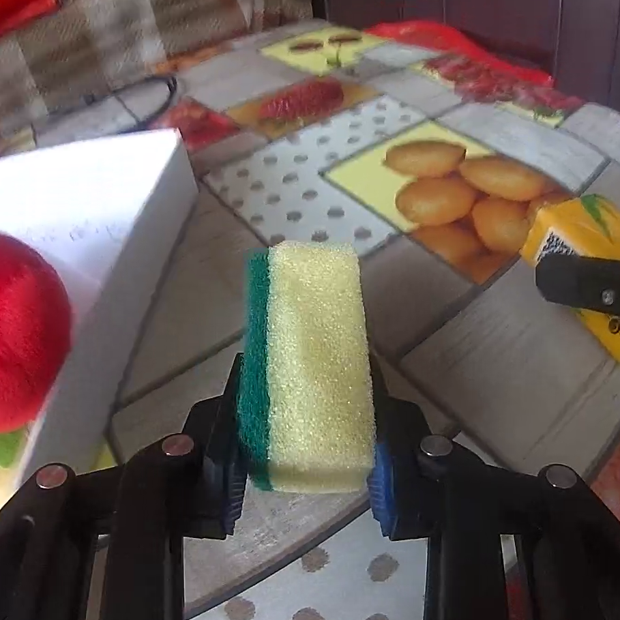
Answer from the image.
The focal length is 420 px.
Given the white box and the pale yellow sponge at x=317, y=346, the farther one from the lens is the white box.
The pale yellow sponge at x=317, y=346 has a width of 2 cm.
